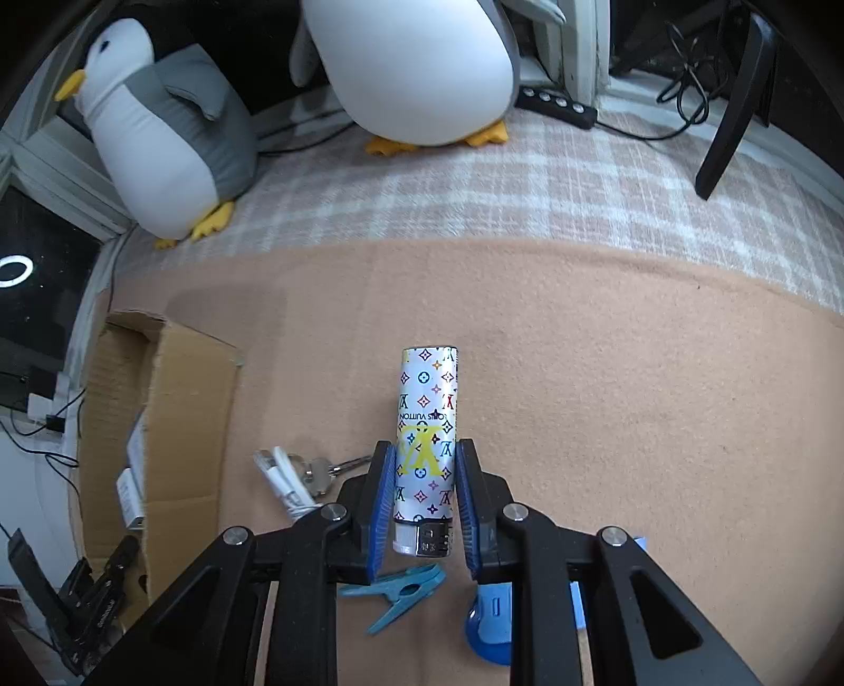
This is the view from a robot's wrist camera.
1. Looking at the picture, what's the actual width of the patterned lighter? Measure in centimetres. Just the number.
2.1
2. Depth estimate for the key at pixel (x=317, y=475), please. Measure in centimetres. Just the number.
15.9
